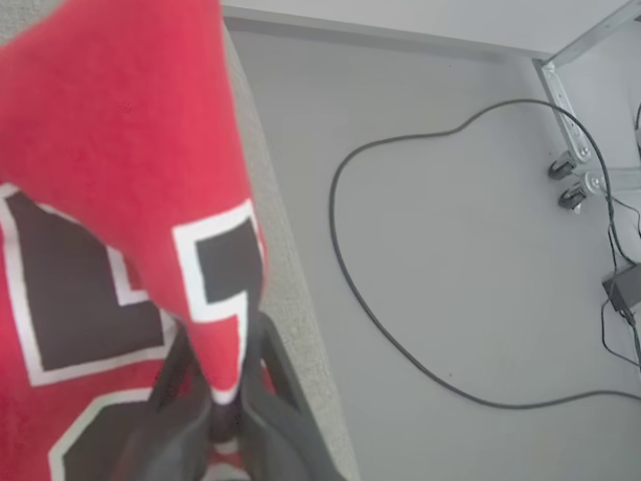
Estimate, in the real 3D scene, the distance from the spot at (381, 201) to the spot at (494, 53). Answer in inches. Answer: 17 in
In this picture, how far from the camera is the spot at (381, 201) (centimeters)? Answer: 78 cm
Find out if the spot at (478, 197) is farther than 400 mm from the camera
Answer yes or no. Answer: yes
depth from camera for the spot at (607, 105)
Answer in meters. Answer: 1.11 m
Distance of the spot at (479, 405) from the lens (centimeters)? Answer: 74 cm
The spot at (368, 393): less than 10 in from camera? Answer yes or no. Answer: no
